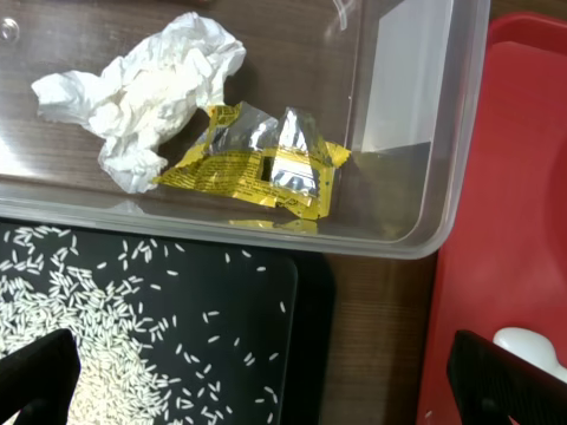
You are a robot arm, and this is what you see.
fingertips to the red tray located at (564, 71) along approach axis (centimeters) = 22.9
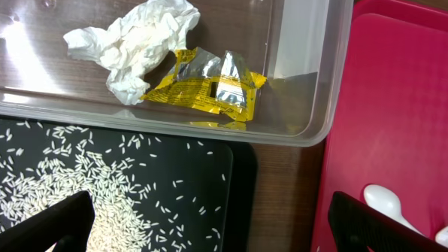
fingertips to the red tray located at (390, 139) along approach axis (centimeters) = 17.0
